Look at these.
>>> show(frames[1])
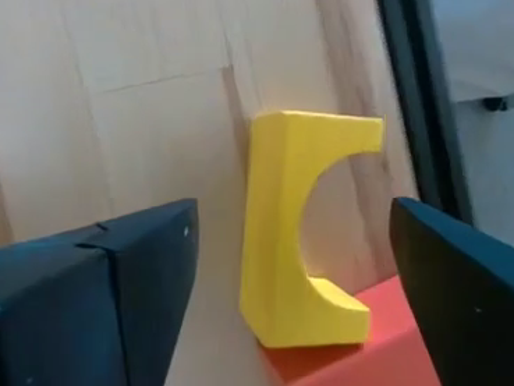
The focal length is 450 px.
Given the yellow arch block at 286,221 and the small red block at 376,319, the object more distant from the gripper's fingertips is the small red block.
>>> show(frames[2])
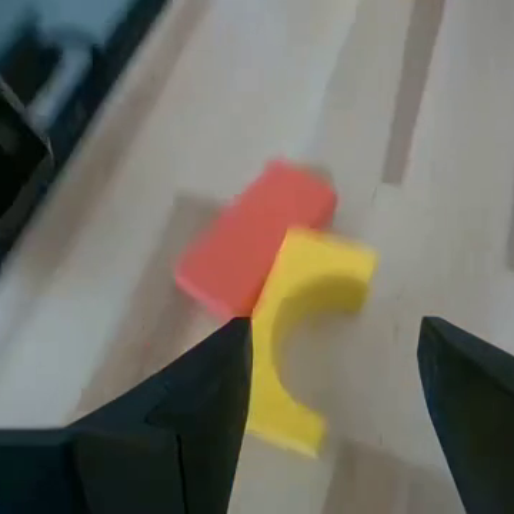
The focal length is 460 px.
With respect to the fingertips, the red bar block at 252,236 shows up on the left side of the frame.
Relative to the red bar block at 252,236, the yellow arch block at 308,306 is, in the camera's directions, 1 inch right, 1 inch down and 0 inches back.
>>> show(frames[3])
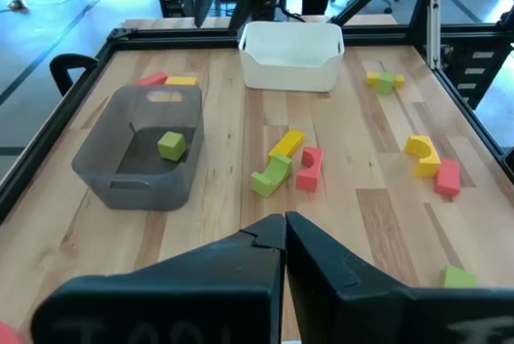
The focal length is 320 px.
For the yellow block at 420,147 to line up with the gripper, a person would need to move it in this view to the left.
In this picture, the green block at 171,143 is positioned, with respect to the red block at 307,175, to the left.
